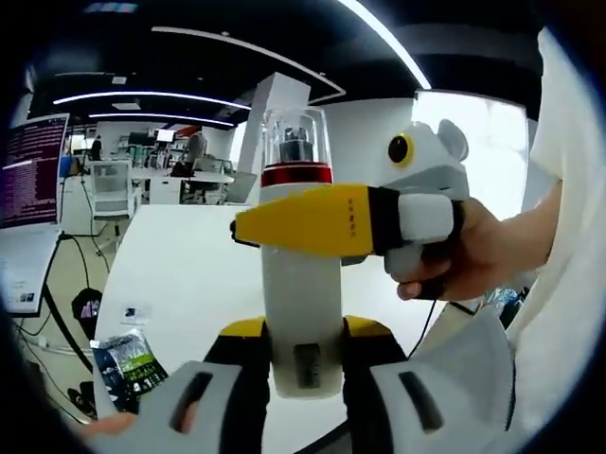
- camera distance pixel (323, 104) minus pixel (260, 98): 0.83 metres
- camera distance the table at (180, 264) minus pixel (309, 384): 0.38 metres
- camera distance pixel (386, 65) minus pixel (476, 217): 1.82 metres
- camera distance pixel (417, 81) minus the white pump bottle at (301, 284): 1.62 metres
- pixel (418, 171) camera depth: 0.13 metres
